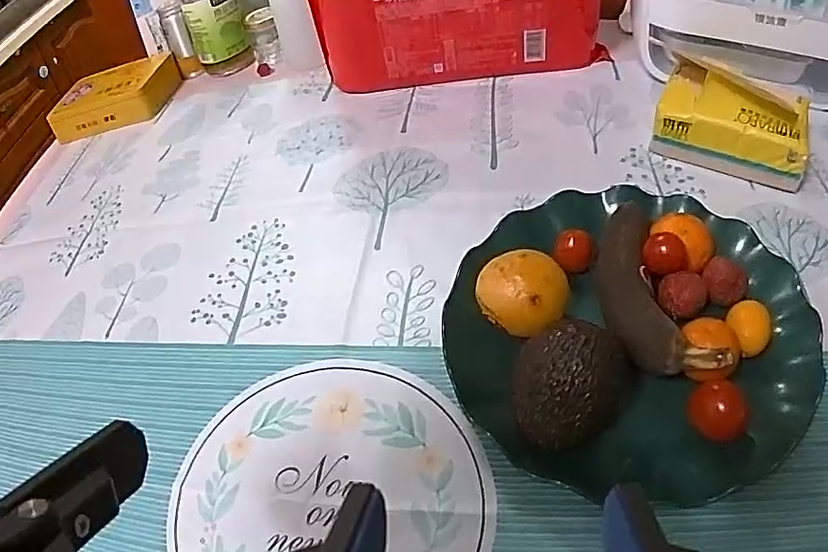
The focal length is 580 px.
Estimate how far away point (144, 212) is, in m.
0.484
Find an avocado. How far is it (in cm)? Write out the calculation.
Pixel: (569, 380)
Endpoints: (513, 417), (623, 350)
Size in the image = sqrt((623 - 513)**2 + (417 - 350)**2) = 129 px
Actual size ~ 6.7 cm
Distance from the camera = focal length * actual size / size in the image = 580 * 6.7 / 129 = 30.1 cm
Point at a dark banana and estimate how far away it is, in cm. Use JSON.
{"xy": [636, 299], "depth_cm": 33.3}
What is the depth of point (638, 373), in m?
0.345
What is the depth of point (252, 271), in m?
0.424
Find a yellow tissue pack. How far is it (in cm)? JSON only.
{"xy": [731, 128], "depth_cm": 42.0}
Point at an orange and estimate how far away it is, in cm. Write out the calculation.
Pixel: (522, 292)
Endpoints: (486, 318), (558, 264)
Size in the image = sqrt((558 - 486)**2 + (318 - 264)**2) = 90 px
Actual size ~ 5.3 cm
Distance from the camera = focal length * actual size / size in the image = 580 * 5.3 / 90 = 34.2 cm
